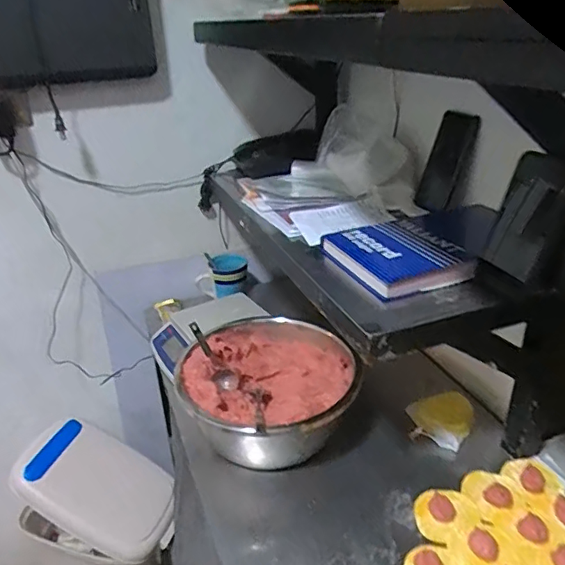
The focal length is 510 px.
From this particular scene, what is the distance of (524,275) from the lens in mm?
594

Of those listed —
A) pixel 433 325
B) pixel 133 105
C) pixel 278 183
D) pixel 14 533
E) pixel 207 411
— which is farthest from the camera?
pixel 14 533

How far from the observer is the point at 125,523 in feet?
3.627

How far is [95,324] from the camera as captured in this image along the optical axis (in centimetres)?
121.0

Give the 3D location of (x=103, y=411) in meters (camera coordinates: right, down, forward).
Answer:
(-0.487, 0.351, 1.396)

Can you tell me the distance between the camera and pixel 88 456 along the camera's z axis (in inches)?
45.26

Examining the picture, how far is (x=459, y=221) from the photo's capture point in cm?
85.1

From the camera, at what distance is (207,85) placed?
4.178ft

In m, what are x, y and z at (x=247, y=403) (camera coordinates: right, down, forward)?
(-0.053, 0.183, 0.778)

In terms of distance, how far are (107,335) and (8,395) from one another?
0.351 meters

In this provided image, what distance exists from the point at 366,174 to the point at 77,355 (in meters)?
0.813

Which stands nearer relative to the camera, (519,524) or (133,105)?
(519,524)

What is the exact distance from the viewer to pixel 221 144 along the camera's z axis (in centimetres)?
150.1

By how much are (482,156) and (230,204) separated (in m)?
0.580

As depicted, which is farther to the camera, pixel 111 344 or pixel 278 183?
pixel 111 344

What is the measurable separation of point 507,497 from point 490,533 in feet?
0.216

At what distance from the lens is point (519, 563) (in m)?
0.628

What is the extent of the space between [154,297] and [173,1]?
0.624m

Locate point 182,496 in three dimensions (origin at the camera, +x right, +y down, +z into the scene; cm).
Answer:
(-21.7, 46.6, 111.9)

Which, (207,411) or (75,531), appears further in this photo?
(75,531)

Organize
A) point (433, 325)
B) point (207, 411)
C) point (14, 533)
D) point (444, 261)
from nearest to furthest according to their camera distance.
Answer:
point (433, 325)
point (444, 261)
point (207, 411)
point (14, 533)

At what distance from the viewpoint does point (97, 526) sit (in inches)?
43.06
